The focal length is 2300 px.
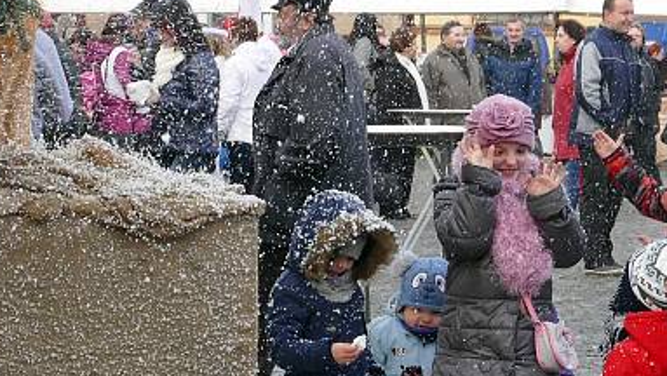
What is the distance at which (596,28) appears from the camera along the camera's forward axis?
15137mm

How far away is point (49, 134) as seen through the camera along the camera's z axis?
1195 cm

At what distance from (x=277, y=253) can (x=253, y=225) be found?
2.74 meters

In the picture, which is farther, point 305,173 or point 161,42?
point 161,42

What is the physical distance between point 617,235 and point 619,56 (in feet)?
11.5

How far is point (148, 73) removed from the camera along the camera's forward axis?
1698 cm

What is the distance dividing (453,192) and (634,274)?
97 centimetres

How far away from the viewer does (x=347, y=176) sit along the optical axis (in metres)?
9.66

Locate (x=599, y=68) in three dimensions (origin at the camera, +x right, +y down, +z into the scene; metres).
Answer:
(1.72, -0.77, 14.78)

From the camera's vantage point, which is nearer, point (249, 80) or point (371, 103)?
point (249, 80)

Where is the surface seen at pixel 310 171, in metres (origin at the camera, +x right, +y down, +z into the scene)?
(-0.09, -0.07, 9.66)

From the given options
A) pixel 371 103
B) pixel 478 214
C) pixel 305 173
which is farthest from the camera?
pixel 371 103

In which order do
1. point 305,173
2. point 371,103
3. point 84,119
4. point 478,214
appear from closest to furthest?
1. point 478,214
2. point 305,173
3. point 84,119
4. point 371,103

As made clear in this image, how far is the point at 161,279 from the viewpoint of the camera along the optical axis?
7004 millimetres

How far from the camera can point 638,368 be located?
5.92 m

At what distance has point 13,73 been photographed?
699cm

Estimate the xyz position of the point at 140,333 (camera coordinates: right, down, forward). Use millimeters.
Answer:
(-587, 442, 7006)

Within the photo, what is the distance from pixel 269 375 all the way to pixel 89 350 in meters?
3.14

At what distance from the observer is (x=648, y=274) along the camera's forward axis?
19.4ft

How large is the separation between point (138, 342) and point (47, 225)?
1.50 ft

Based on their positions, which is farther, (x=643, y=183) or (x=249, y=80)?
(x=249, y=80)

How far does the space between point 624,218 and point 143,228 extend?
13.2 m

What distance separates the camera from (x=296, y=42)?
9815 millimetres
